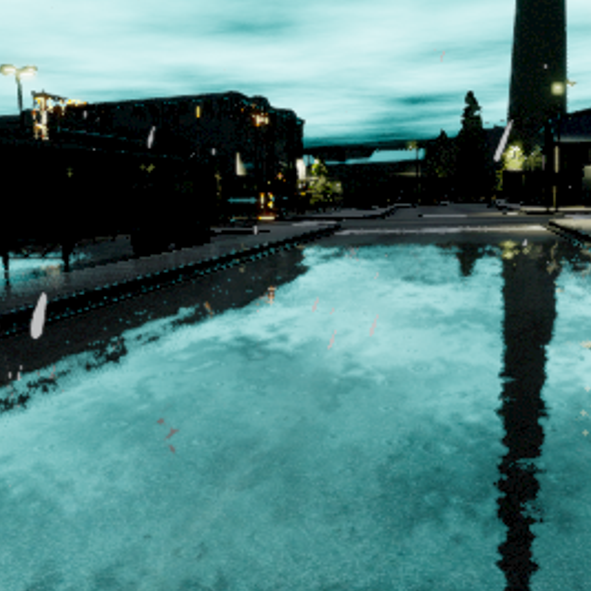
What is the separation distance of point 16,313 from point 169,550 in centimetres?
870

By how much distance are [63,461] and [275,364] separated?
11.8 ft

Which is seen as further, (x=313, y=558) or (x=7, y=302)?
(x=7, y=302)

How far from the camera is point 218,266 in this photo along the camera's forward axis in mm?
20787

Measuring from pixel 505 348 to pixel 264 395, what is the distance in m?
3.60

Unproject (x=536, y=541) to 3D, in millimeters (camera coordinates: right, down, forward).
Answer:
(1383, 1437, 4146)

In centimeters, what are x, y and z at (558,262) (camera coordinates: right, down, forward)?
(710, -84, 1986)

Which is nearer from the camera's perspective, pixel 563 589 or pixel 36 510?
pixel 563 589

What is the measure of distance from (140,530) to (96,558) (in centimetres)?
40

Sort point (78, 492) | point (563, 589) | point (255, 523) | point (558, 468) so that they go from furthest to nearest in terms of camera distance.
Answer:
1. point (558, 468)
2. point (78, 492)
3. point (255, 523)
4. point (563, 589)

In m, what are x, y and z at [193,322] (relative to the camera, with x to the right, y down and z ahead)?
(-1.75, 0.48, 11.82)

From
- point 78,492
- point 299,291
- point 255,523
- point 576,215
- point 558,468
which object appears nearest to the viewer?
point 255,523

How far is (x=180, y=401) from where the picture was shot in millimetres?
7121

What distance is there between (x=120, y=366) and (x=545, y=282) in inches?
409

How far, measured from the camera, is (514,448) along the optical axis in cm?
566

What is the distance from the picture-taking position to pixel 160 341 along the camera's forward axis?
10208 millimetres

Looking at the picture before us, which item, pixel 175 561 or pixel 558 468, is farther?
pixel 558 468

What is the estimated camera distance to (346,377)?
796 cm

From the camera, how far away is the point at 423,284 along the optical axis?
15945mm

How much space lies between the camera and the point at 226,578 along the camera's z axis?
3.74 meters

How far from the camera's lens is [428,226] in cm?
4234

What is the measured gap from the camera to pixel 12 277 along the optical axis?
22050 millimetres

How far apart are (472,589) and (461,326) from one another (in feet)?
24.5
